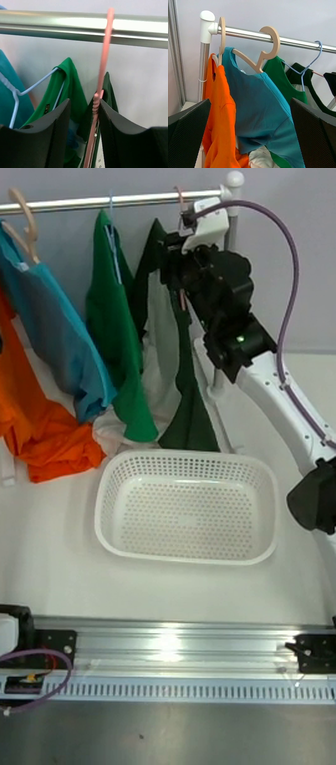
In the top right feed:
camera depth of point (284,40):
33.0 cm.
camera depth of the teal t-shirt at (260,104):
40.4 cm.
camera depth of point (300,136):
12.3 cm.
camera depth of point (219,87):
31.2 cm.
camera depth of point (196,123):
11.4 cm.
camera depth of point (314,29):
54.5 cm.
